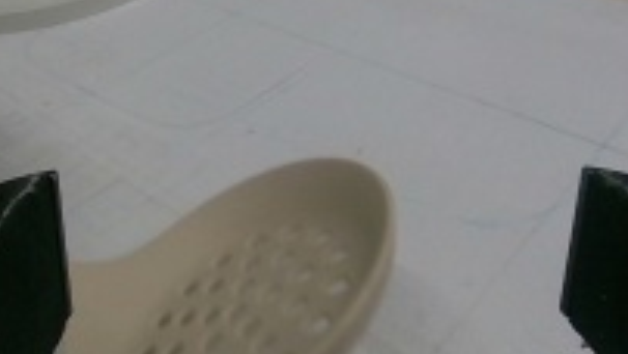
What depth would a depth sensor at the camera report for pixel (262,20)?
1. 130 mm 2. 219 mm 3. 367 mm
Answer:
3
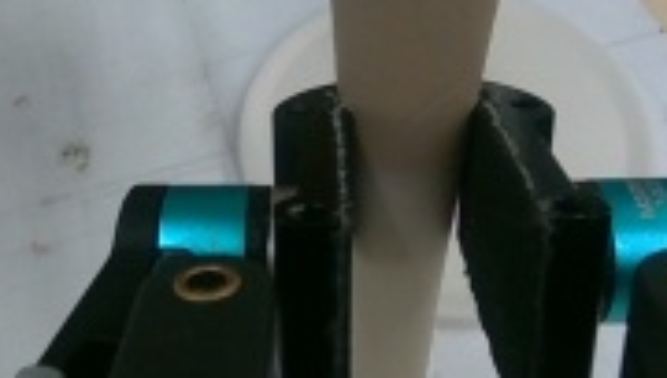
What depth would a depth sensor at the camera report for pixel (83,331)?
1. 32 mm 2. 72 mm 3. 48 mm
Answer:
2
